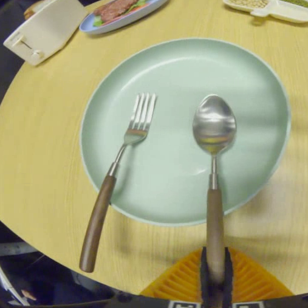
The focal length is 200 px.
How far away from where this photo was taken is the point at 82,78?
0.879 ft

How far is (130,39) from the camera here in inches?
10.38

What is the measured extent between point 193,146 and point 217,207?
0.07 meters

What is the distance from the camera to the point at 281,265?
0.381ft

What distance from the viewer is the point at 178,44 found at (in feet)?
0.62

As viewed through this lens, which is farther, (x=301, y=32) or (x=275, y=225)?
(x=301, y=32)

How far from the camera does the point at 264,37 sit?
0.18 m

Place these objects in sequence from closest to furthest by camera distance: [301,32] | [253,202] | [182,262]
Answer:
[182,262]
[253,202]
[301,32]

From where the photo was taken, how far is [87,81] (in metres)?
0.26

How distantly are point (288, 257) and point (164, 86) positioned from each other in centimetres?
22.8

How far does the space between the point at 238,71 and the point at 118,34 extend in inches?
9.75

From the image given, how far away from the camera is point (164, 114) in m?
0.19

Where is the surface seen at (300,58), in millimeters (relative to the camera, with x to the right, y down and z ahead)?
(160, -141, 160)

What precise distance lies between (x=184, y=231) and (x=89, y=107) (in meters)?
0.17

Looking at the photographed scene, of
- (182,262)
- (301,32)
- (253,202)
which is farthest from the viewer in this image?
(301,32)

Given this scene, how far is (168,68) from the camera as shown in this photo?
7.99 inches

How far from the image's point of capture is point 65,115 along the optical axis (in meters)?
0.26

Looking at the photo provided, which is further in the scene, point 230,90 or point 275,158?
point 230,90

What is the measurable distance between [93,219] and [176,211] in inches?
2.75

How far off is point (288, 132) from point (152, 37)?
250mm

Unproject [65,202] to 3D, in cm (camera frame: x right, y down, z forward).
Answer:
(-11.6, 6.3, 21.8)

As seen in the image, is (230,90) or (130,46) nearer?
(230,90)

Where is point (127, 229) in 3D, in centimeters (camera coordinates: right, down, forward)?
(-3.1, 8.2, 18.0)
